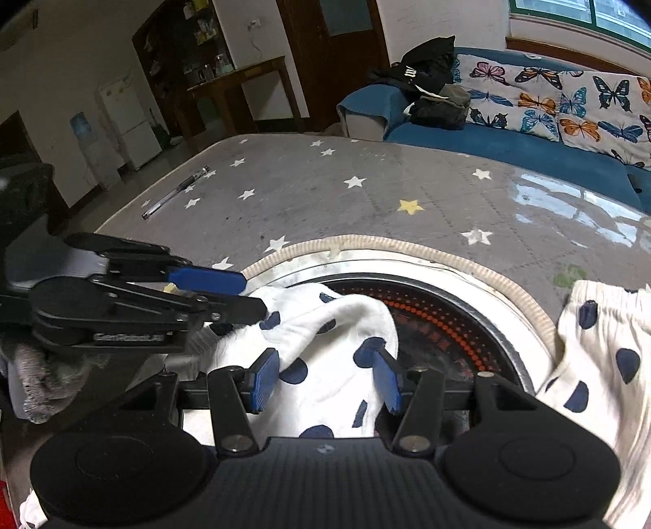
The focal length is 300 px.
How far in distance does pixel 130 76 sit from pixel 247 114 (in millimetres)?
2376

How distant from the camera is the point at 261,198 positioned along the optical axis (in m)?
0.362

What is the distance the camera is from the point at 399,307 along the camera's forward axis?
208 millimetres

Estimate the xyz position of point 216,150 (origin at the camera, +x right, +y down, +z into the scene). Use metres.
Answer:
(-0.232, -0.280, 0.579)

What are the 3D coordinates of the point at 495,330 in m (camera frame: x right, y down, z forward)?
(0.112, 0.032, 0.174)

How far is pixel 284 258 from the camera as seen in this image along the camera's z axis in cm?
27.0

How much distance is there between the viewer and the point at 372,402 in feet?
0.460

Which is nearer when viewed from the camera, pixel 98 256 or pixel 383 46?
pixel 98 256

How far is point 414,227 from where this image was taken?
0.258 metres

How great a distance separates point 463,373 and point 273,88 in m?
2.921

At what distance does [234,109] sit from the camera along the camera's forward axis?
2680 millimetres

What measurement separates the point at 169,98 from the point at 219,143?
171.50 inches

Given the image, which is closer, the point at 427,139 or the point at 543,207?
the point at 543,207

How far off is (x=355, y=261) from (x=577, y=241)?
0.206m

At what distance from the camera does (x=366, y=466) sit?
0.050m

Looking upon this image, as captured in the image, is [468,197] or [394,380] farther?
[468,197]

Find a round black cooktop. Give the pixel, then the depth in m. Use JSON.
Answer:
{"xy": [456, 322], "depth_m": 0.187}

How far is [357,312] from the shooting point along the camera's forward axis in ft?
0.534
